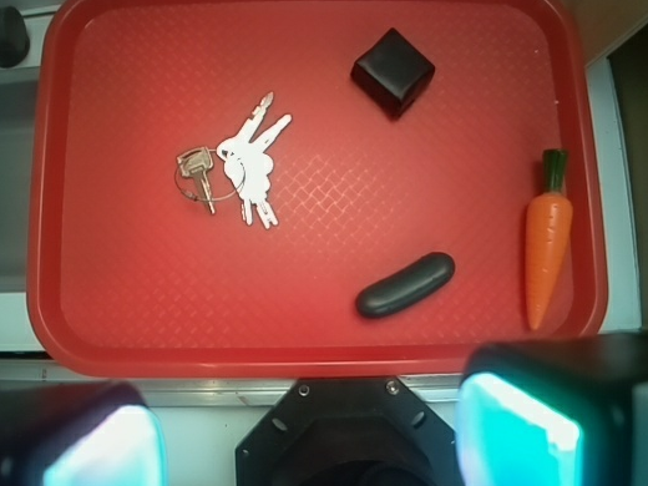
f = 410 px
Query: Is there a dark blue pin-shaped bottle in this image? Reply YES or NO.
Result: NO.
Query: Where in the image do you see a carrot, and how far from the camera (in millimeters)?
Result: (546, 246), 294 millimetres
Query: Does this frame include the black block? Reply YES or NO.
Result: YES.
Query: Give the pixel coordinates of the red tray.
Result: (310, 330)
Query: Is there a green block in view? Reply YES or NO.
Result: NO.
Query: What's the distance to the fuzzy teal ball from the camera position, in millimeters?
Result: I can't answer that: there isn't a fuzzy teal ball in the photo.
Query: dark oblong capsule visible? Reply YES or NO.
Result: YES.
Query: How far from the camera would you say the surface at (305, 359) is, in millimeters?
Result: 279 millimetres.
